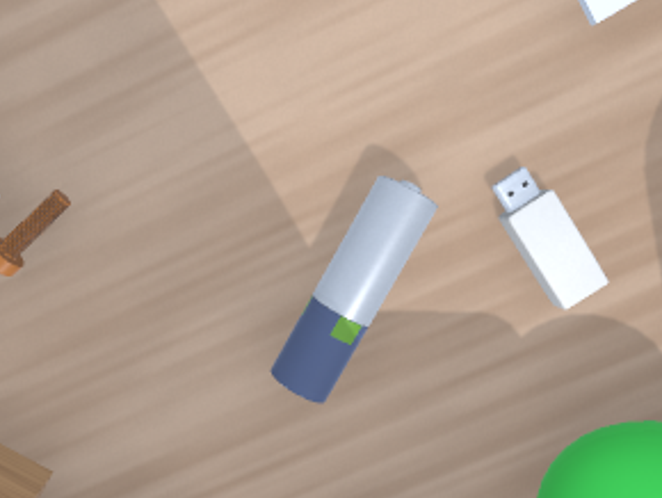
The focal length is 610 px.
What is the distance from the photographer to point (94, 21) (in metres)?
0.133

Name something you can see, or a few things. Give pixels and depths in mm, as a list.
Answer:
- battery (352, 288): 130 mm
- bolt (23, 236): 129 mm
- plug (549, 241): 141 mm

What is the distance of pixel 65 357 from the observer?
0.139m

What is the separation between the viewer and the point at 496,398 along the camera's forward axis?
151 millimetres

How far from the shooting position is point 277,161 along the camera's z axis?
0.459 ft

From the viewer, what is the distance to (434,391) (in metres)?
0.149

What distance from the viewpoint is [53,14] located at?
13.1 cm

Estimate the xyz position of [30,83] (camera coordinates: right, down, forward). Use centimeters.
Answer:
(-6.7, -3.7, 13.2)

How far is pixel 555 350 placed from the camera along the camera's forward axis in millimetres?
151

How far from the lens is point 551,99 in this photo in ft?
0.476
